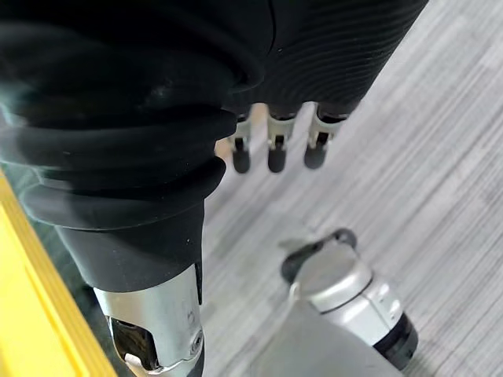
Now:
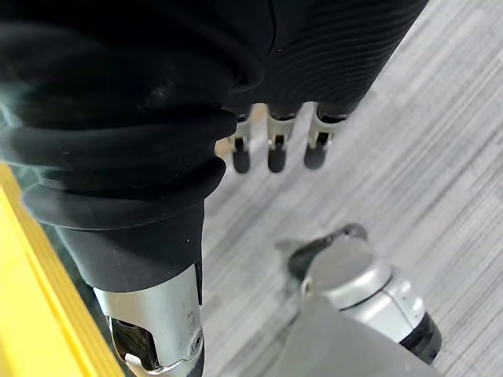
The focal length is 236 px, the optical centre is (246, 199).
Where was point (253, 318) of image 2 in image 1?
[248, 323]
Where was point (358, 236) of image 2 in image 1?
[347, 241]
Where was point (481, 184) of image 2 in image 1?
[466, 188]
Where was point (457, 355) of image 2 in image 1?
[446, 354]
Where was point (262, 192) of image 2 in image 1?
[254, 199]
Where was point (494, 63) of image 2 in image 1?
[478, 68]
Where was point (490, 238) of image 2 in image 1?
[475, 240]
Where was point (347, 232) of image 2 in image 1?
[338, 237]
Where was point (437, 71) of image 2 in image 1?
[422, 78]
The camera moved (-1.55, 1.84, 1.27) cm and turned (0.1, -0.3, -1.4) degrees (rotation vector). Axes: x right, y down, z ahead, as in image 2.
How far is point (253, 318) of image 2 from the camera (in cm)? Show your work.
In image 1: (248, 323)
Lens distortion: small
With the camera's turn undone = (248, 323) rotated by (-0.1, 0.3, 1.4) degrees = (246, 324)
Disparity in x = 246 - 253 = -7 px, too small to triangulate
Depth: about 53.5 cm
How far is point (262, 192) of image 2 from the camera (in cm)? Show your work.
In image 1: (254, 199)
Lens distortion: small
With the camera's turn undone = (254, 199) rotated by (-0.1, 0.3, 1.4) degrees = (255, 200)
Disparity in y = 200 - 192 = 8 px, too small to triangulate
Depth: about 57.2 cm
